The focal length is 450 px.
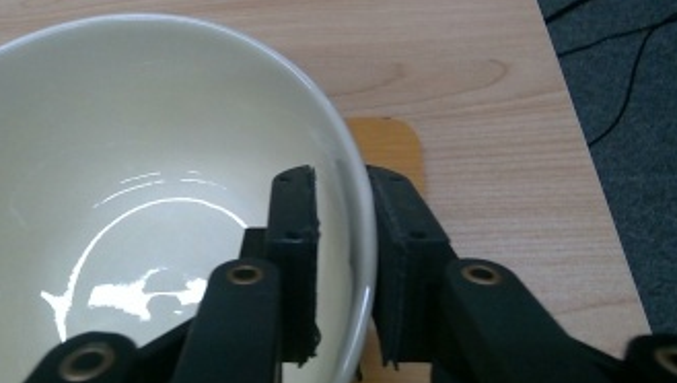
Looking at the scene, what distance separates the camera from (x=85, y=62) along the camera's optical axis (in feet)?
0.325

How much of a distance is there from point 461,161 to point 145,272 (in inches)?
4.61

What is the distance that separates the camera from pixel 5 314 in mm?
106

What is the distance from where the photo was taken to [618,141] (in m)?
0.877

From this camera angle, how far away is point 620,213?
2.690 feet

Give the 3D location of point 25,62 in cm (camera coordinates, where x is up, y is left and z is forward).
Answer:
(2.9, 7.0, 9.2)

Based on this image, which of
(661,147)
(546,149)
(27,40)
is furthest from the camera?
(661,147)

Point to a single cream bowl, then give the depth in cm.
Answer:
(99, 237), 13.8 cm

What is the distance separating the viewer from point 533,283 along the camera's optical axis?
15.1cm

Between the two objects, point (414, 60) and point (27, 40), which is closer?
point (27, 40)

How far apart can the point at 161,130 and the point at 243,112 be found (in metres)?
0.032

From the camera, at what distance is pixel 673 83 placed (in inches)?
36.60

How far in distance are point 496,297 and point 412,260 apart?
0.044ft

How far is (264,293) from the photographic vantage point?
0.063m

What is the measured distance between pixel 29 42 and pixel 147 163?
55 mm

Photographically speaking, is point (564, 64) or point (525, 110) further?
point (564, 64)

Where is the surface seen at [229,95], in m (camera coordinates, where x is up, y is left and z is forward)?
(0.024, 0.027, 0.110)

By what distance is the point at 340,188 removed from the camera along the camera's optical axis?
0.085m
